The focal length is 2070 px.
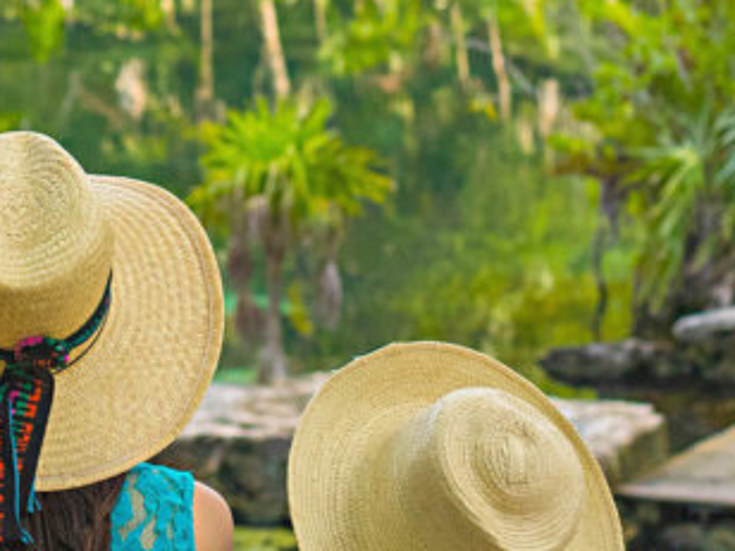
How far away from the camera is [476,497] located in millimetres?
1843

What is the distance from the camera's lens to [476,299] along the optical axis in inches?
389

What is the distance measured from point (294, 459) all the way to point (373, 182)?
19.3 feet

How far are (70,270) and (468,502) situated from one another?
1.33 feet

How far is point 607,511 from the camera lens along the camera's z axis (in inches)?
80.0

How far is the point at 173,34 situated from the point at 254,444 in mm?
11788

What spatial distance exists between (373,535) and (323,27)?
16861 millimetres

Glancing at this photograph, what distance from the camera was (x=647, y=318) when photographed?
915 centimetres

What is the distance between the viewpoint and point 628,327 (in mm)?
9350

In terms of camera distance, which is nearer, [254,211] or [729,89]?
[254,211]

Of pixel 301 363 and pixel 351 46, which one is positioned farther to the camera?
pixel 351 46

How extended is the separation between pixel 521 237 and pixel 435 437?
9348mm

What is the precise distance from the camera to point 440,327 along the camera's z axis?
9318 mm

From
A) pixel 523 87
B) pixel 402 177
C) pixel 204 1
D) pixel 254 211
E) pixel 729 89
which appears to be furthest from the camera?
pixel 204 1

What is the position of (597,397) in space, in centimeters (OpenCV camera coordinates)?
(90, 48, 836)

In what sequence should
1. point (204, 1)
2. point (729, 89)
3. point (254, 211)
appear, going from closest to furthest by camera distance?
1. point (254, 211)
2. point (729, 89)
3. point (204, 1)

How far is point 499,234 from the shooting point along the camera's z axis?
11.2 meters

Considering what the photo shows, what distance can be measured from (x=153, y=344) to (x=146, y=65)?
14847 mm

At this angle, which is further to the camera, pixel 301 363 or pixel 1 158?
pixel 301 363

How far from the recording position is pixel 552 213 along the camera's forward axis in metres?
11.7

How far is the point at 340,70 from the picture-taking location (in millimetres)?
16546

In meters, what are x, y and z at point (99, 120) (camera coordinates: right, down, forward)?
(-1.83, -1.06, 14.03)

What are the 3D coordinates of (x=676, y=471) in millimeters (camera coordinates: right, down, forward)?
(971, 616, 6750)
